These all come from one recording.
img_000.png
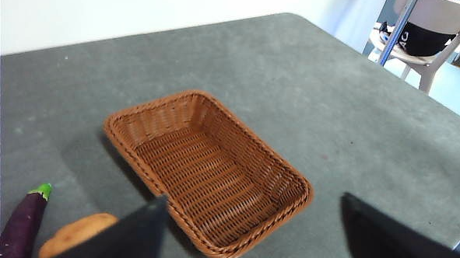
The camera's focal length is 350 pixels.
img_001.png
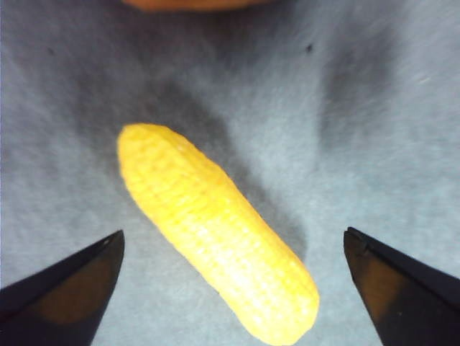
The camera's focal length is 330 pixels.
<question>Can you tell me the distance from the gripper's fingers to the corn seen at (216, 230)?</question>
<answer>about 1.2 centimeters</answer>
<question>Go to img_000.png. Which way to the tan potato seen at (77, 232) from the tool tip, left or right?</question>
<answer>left</answer>
